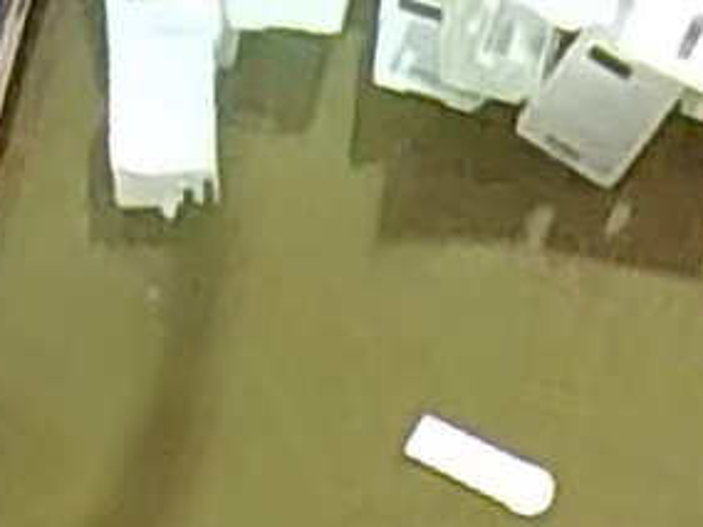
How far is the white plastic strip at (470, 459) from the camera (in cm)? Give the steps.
Endpoints: (410, 431), (553, 503)
True size ≈ 2.5 cm
Size in the image = √((553 − 410)² + (503 − 431)²) = 160 px
Focal length ≈ 1860 px
Depth = focal length × true size / size in the image = 1860 × 2.5 / 160 = 29.1 cm
